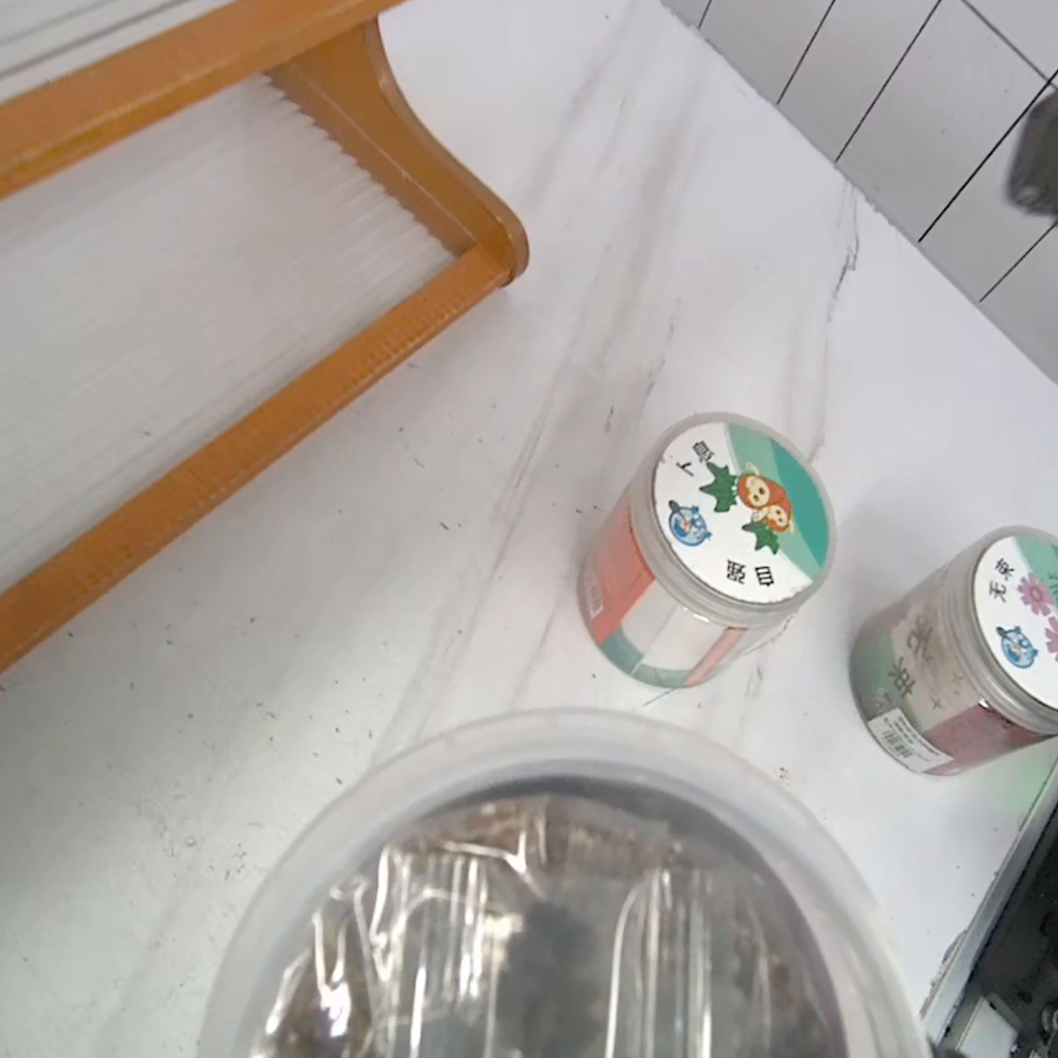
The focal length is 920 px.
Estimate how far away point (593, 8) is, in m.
0.57
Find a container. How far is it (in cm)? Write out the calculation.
Position in the image: (706, 557)
Edge pixels: (603, 651), (797, 452)
Apparent span = sqrt((797 - 603)**2 + (651 - 452)**2) = 278 px
Actual span ~ 11.0 cm
Depth = focal length * actual span / apparent span = 920 * 11.0 / 278 = 36.4 cm
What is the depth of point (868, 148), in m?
0.64
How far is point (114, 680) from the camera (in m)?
0.34
